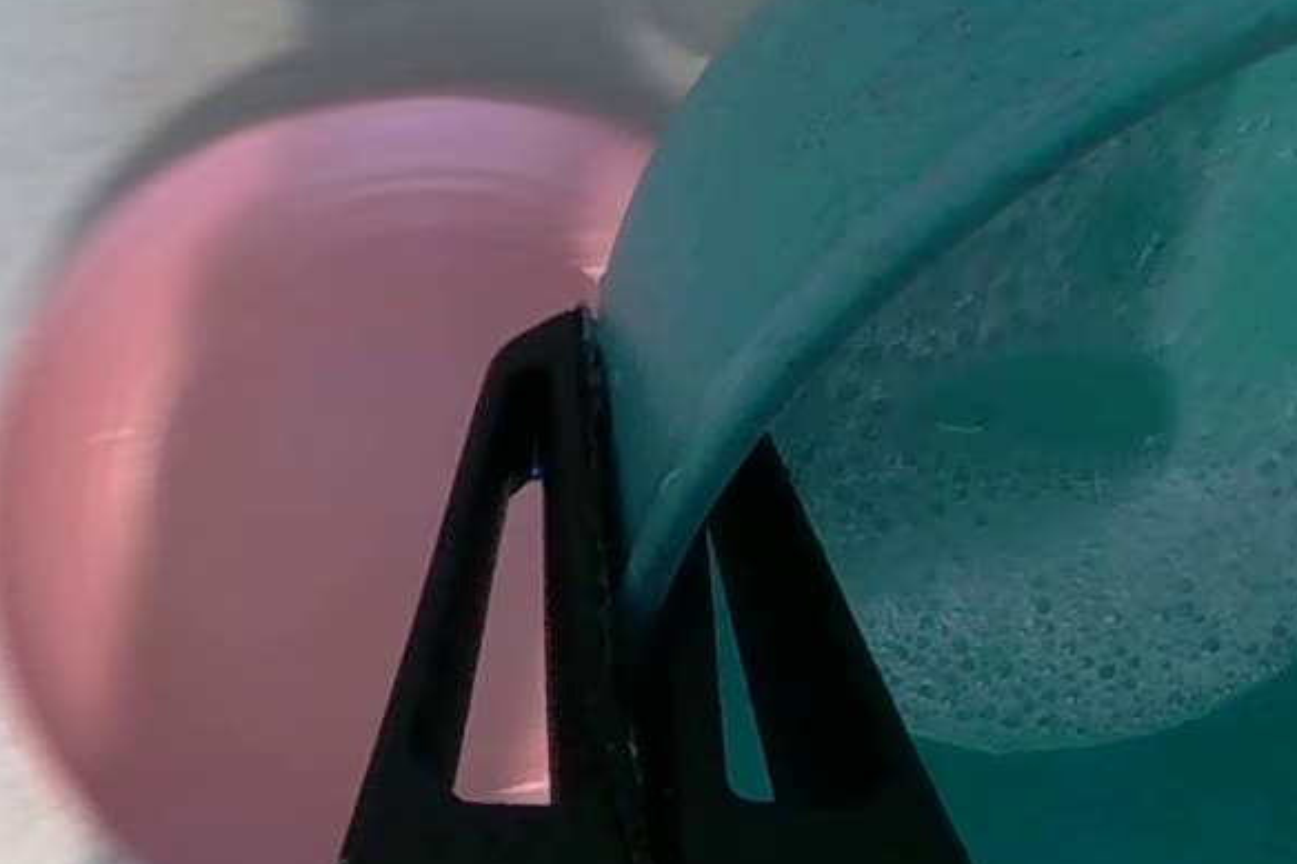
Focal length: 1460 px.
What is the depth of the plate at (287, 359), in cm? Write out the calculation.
True size: about 16.7 cm
Edge pixels: (88, 809), (404, 99)
Size in pixels = sqrt((404 - 88)^2 + (809 - 99)^2) = 777 px
Distance = focal length * true size / size in pixels = 1460 * 16.7 / 777 = 31.4 cm
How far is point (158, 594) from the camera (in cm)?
32.3
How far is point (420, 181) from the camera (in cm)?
30.0
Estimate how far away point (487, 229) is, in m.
0.308
